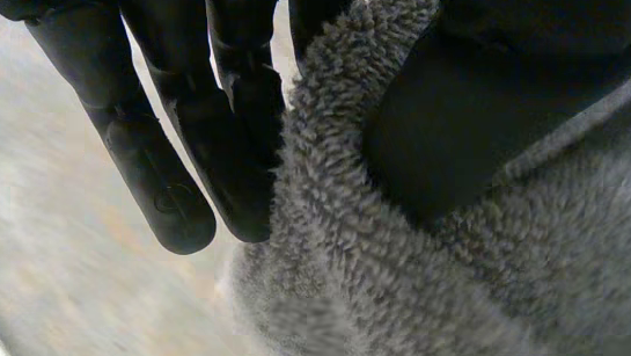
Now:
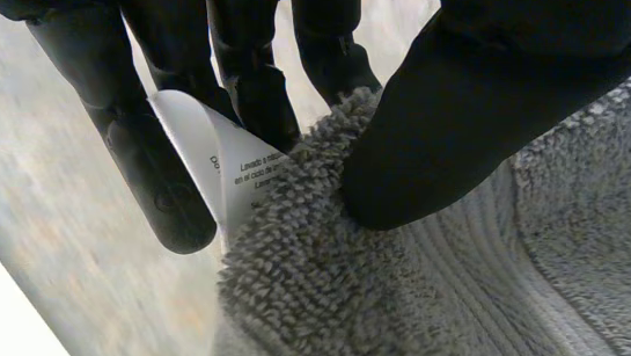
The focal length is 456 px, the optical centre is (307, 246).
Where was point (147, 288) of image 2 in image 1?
[126, 327]
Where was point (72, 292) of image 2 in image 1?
[50, 338]
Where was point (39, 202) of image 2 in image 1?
[18, 245]
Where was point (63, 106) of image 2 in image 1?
[38, 145]
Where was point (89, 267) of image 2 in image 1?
[67, 309]
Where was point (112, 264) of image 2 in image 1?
[90, 305]
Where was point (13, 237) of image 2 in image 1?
out of view
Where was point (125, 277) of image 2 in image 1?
[103, 318]
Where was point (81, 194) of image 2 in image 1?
[58, 232]
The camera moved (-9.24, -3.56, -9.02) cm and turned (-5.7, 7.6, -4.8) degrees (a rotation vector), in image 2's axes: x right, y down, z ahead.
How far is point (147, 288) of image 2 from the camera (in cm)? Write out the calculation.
In image 1: (126, 327)
Lens distortion: small
With the camera's turn undone = (126, 327) rotated by (5.7, -7.6, 4.8) degrees = (50, 266)
Parallax in x = 50 - 147 = -97 px
Pixels from centre = 50 - 307 = -257 px
Depth = (focal length * move right - pixels from centre * move ahead) / parallax = (456 * (-9.24) - (-257) * (-9.02)) / (-97) = (-4213.44 - 2318.14) / (-97) = -6531.58 / (-97) = 67.3 cm
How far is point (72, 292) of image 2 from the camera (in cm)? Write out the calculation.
In image 1: (50, 338)
Lens distortion: small
With the camera's turn undone = (50, 338) rotated by (5.7, -7.6, 4.8) degrees = (-38, 272)
Parallax in x = -38 - 72 = -110 px
Pixels from centre = -38 - 307 = -345 px
Depth = (focal length * move right - pixels from centre * move ahead) / parallax = (456 * (-9.24) - (-345) * (-9.02)) / (-110) = (-4213.44 - 3111.9) / (-110) = -7325.34 / (-110) = 66.6 cm
